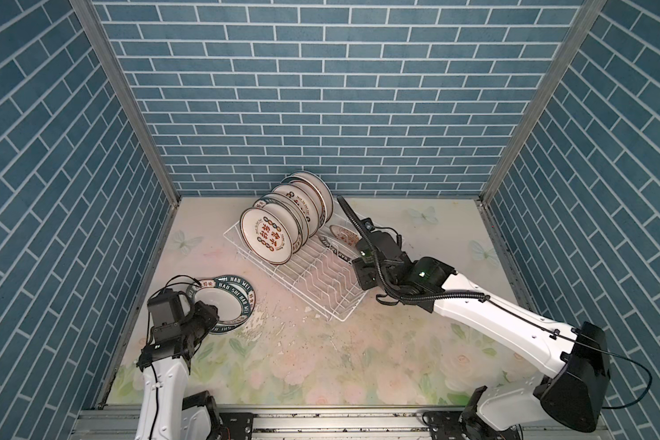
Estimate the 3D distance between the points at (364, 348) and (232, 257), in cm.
49.4
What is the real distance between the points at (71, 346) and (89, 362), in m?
0.085
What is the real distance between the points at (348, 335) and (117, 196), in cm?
75.1
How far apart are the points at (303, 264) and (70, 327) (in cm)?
59.9
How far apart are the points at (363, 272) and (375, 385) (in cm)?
32.7
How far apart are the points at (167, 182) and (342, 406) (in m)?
0.934
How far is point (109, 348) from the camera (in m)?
0.886
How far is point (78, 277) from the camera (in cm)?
77.0
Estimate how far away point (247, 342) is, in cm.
88.6
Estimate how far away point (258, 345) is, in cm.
88.3
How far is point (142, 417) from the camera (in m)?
0.474
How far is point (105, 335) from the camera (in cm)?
86.5
